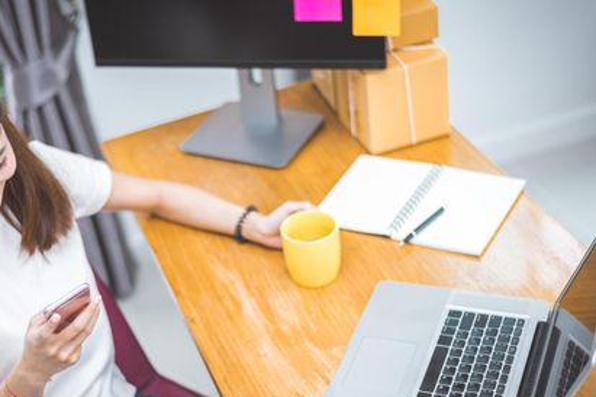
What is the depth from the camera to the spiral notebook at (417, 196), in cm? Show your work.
Edge pixels: (330, 190), (505, 219)
True size across the line of sight ≈ 30.6 cm
Apparent size = √((505 - 330)² + (219 - 190)²) = 177 px
Focal length ≈ 870 px
Distance from the camera = focal length × true size / apparent size = 870 × 30.6 / 177 = 150.4 cm
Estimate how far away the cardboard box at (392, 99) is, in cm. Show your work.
Edge pixels: (335, 98), (449, 98)
True size across the line of sight ≈ 20.9 cm
Apparent size = 449 - 335 = 114 px
Distance from the camera = focal length × true size / apparent size = 870 × 20.9 / 114 = 159.5 cm
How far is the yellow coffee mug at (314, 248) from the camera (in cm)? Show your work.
Edge pixels: (310, 209), (310, 288)
True size across the line of sight ≈ 12.5 cm
Apparent size = 288 - 209 = 79 px
Distance from the camera = focal length × true size / apparent size = 870 × 12.5 / 79 = 137.7 cm
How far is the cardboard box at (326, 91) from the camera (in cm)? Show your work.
Edge pixels: (332, 70), (333, 110)
True size across the line of sight ≈ 8.4 cm
Apparent size = √((333 - 332)² + (110 - 70)²) = 40 px
Distance from the camera = focal length × true size / apparent size = 870 × 8.4 / 40 = 182.7 cm
